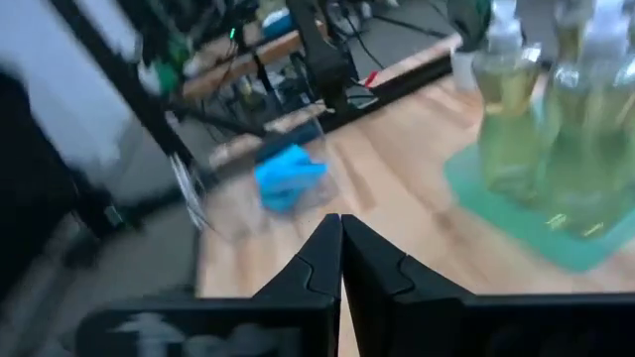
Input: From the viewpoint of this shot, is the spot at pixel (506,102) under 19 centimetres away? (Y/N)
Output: N
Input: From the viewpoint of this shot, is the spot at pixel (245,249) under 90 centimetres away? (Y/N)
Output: Y
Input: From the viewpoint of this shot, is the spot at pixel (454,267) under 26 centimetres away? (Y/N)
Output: N
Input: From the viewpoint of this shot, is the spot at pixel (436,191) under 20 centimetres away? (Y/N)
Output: N
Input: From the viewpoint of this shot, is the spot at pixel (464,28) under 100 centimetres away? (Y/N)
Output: Y
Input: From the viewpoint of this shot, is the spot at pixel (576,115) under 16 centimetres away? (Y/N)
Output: N
